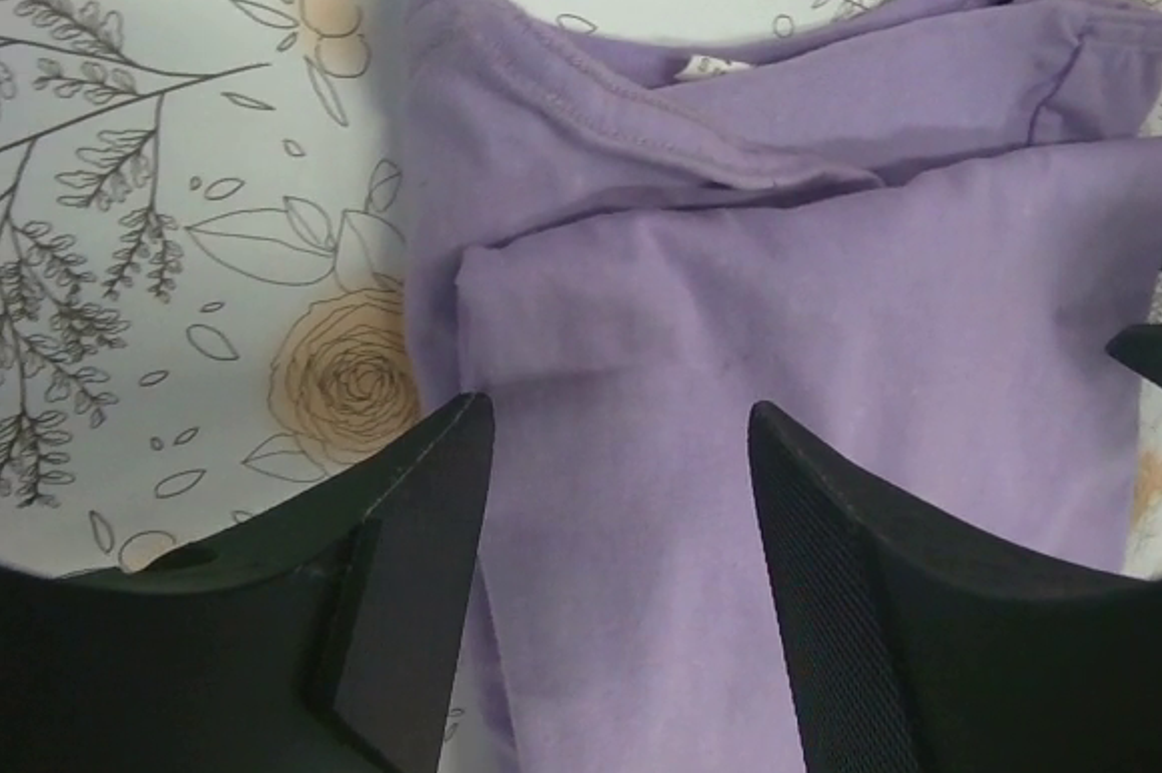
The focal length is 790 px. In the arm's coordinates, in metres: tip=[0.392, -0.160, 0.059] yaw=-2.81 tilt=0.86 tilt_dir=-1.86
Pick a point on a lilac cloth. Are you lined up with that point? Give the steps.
Lilac cloth: at (702, 249)
Spot straight below the gripper: (575, 396)
Gap right in the image ≈ 0.027 m
Gap up in the image ≈ 0.029 m
Image right, in the arm's axes = (cos(yaw), sin(yaw)) = (cos(-2.81), sin(-2.81)) = (-0.946, -0.326)
Image up, in the arm's axes = (-sin(yaw), cos(yaw)) = (0.326, -0.946)
Move = gap right × image right + gap up × image up = 0.027 × (-0.946, -0.326) + 0.029 × (0.326, -0.946) = (-0.016, -0.036) m
Target = tip + move = (0.392, -0.160) + (-0.016, -0.036) = (0.376, -0.196) m
Length of the move = √((-0.016)² + (-0.036)²) = 0.039 m
Lined up (within 0.02 m)? 0.039 ≥ 0.02, so no
